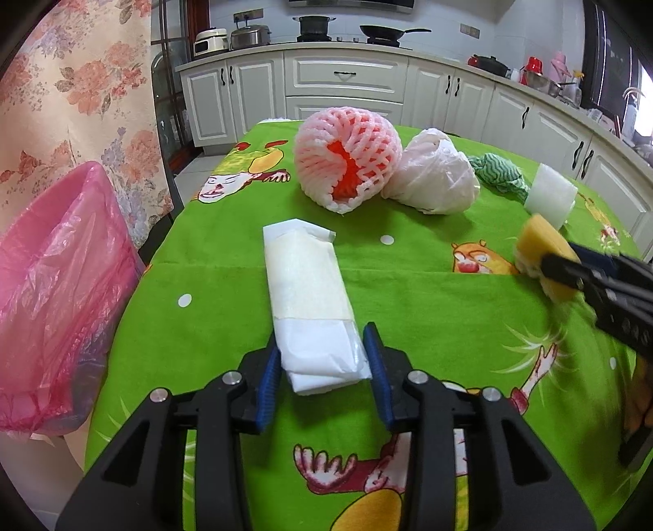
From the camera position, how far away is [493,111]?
3.592 feet

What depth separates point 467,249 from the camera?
0.171m

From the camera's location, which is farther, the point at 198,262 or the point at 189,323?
the point at 198,262

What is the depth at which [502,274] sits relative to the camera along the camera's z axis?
6.10 inches

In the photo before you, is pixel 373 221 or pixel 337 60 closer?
pixel 373 221

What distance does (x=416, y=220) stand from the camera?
18.9 cm

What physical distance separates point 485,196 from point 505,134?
137.6cm

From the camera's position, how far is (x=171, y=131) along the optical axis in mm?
1498

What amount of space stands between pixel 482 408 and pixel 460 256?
0.130 metres

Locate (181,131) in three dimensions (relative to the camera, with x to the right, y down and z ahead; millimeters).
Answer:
(-1170, -1119, 1581)

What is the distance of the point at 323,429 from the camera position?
3.89 inches

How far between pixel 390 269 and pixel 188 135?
7.076ft

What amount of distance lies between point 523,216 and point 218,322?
0.975 ft

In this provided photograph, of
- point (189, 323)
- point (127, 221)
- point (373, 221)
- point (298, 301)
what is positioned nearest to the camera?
point (298, 301)

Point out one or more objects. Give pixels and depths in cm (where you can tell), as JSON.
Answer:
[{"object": "white packet", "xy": [306, 294], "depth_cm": 11.2}, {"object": "crumpled white bag", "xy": [432, 175], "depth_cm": 16.7}, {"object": "pink foam net", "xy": [347, 155]}, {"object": "pink liner", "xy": [56, 286]}]

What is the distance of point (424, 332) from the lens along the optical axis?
12.9 cm

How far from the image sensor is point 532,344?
0.117 m

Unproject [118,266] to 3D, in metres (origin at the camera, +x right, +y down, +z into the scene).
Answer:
(-0.150, -0.002, 0.137)
